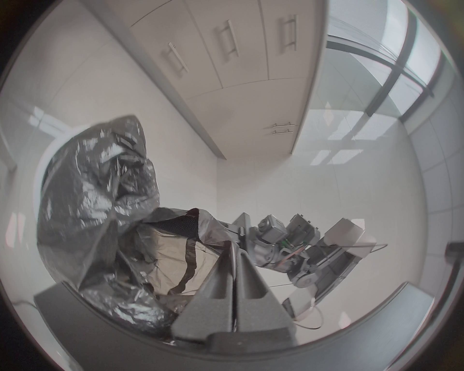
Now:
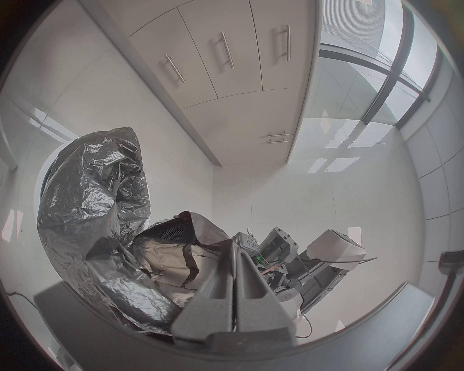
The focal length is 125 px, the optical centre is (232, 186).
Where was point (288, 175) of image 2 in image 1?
[293, 167]
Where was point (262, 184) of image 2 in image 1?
[266, 176]
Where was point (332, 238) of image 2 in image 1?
[347, 225]
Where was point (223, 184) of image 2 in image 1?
[227, 176]
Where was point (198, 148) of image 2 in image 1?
[201, 140]
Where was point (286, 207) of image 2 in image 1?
[291, 198]
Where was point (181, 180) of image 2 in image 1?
[186, 172]
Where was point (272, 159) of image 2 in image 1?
[276, 150]
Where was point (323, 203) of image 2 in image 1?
[328, 194]
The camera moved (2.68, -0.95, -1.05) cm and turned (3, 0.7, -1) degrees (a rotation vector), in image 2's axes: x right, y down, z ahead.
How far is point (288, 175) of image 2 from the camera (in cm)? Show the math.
Same point in image 1: (293, 167)
Lens distortion: small
With the camera's turn undone = (293, 167) rotated by (-3, -0.7, 1) degrees = (291, 175)
Shift in x = 291 − 288 = 3 px, too small to triangulate
Depth by eye ≈ 113.5 cm
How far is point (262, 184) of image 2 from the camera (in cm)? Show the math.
Same point in image 1: (266, 176)
Lens distortion: small
With the camera's turn undone = (266, 176) rotated by (-3, -0.7, 1) degrees = (264, 183)
Shift in x = 264 − 262 = 2 px, too small to triangulate
Depth by eye ≈ 117.9 cm
